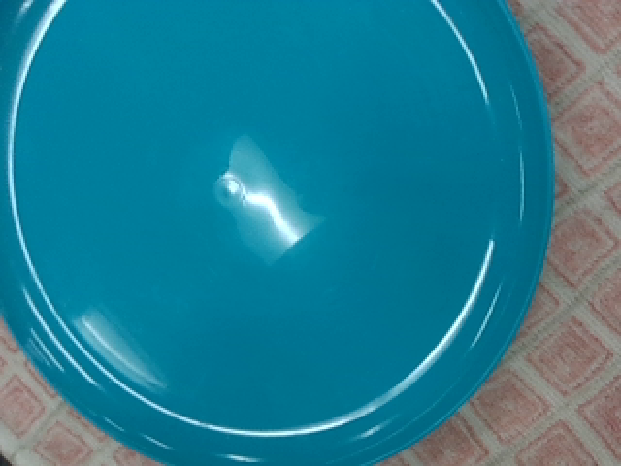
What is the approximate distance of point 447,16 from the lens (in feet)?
0.499

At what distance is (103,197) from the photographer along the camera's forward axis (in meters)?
0.185

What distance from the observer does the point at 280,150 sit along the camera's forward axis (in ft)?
0.554

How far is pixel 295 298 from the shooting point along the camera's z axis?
6.85 inches

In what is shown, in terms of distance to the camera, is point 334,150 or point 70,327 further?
point 70,327

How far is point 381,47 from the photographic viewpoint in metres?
0.158

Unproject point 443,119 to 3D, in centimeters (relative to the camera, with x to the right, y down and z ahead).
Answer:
(3.2, -2.9, 15.6)

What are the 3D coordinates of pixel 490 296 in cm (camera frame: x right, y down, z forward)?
(4.5, 1.7, 15.7)

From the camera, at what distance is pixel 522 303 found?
0.153 meters

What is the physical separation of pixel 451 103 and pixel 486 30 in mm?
19

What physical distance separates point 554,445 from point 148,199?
137 mm

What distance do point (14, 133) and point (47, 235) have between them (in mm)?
34

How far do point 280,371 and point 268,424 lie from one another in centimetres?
1.7

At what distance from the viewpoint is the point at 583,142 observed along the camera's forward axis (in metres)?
0.152

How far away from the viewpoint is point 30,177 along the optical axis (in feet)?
0.625

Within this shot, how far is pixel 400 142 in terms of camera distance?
0.160 meters

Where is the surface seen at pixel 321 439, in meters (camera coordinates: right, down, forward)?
(0.000, 0.062, 0.177)

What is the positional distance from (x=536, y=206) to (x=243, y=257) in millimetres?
83

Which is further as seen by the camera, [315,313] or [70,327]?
[70,327]

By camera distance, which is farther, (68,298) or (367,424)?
(68,298)

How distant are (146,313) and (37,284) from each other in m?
0.039
